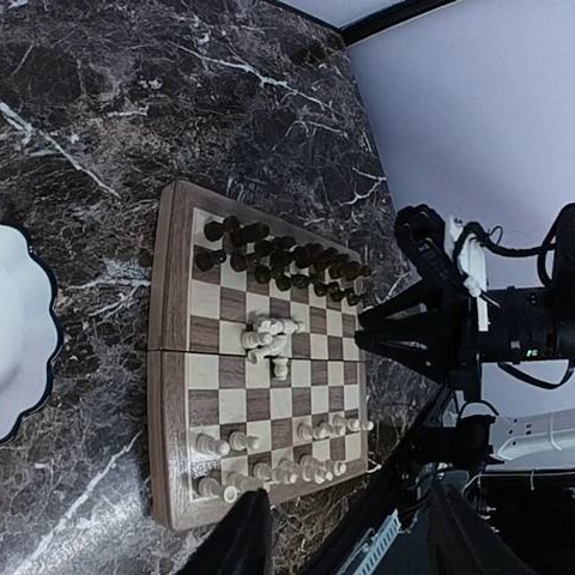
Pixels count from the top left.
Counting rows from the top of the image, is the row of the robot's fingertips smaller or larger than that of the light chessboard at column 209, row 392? larger
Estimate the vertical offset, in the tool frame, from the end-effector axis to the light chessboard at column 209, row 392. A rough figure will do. 5 inches down
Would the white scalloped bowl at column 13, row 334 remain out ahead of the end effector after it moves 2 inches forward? yes
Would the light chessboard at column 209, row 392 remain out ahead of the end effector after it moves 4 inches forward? yes
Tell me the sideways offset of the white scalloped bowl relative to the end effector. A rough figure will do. 8 inches to the left
